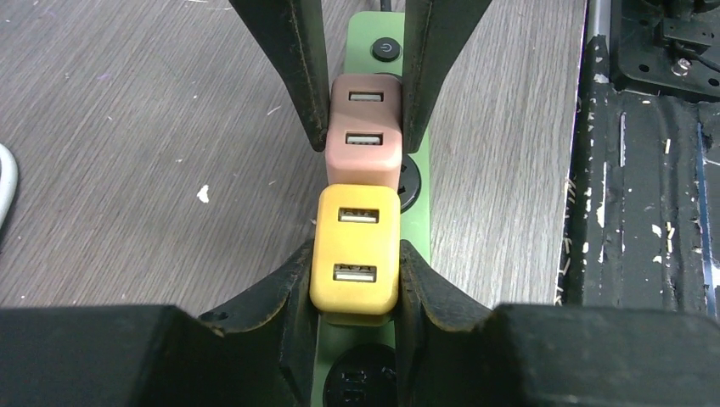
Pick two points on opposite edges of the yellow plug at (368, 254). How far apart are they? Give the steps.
True size ~ 2.5 cm
Edges: (313, 253), (399, 256)
Size in pixels = sqrt((399 - 313)**2 + (256 - 253)**2) = 86 px
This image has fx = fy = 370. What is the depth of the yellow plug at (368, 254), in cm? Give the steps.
Distance from the camera = focal length * true size / size in pixels = 370 * 2.5 / 86 = 10.8 cm
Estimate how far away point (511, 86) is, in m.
0.23
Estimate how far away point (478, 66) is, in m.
0.24
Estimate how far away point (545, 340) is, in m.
0.03
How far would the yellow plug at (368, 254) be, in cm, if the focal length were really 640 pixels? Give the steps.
Distance from the camera = focal length * true size / size in pixels = 640 * 2.5 / 86 = 18.6 cm
